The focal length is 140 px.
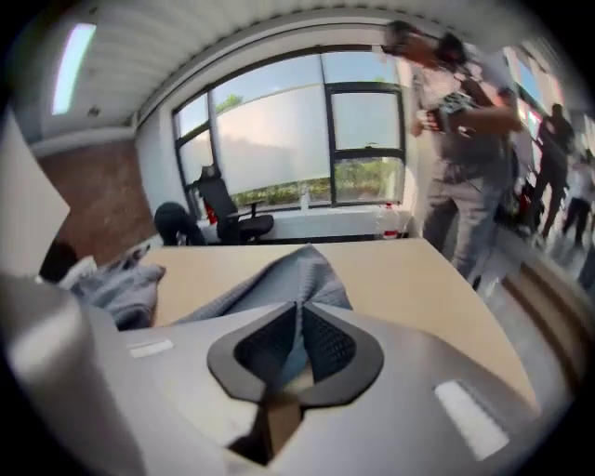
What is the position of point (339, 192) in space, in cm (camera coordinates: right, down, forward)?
(49.5, -55.6, 174.0)

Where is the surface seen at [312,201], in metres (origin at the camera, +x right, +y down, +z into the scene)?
(0.154, -0.474, 1.886)

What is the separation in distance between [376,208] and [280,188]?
128.5cm

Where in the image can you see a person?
(465,140)

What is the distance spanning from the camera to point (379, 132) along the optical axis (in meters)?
1.303

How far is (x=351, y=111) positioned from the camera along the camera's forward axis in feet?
4.119

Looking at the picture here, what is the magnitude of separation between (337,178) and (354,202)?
38.3 centimetres

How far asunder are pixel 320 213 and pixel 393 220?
819mm

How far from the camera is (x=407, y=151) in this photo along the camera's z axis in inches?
48.80

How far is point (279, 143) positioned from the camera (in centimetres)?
160.0

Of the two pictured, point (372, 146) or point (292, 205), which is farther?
point (292, 205)

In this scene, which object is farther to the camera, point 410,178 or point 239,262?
point 410,178

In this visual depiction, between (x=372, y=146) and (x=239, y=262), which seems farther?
(x=372, y=146)

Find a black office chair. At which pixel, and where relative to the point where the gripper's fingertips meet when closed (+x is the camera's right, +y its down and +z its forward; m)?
(228, 218), offset (-0.630, -0.199, 1.021)

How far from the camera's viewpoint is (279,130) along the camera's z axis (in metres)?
1.523

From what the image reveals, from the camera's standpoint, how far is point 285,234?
1.757 meters

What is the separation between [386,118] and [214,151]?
236.2 centimetres

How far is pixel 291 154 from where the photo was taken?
1.643m

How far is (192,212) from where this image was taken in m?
2.258
